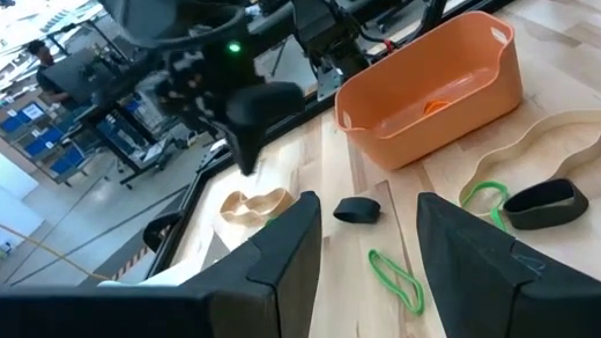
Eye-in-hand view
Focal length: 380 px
(1) Before grasping the tan strip seen at 580,116, should you move the gripper right?
Solution: yes
(2) Along the approach direction, how far is the tan strip seen at 580,116 past the fingertips? Report lengths in cm.
Solution: The tan strip seen at 580,116 lies ahead of the gripper tips, along the gripper axis, by 22.5 cm.
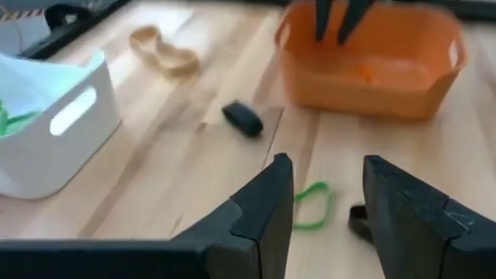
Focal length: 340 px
(3) Before grasping the white basket seen at 19,165, should you move the gripper right?
Solution: no
(4) Along the approach direction, how far is the white basket seen at 19,165 past the fingertips? Report lengths in cm.
Solution: The white basket seen at 19,165 lies ahead of the gripper tips, along the gripper axis, by 14.4 cm.
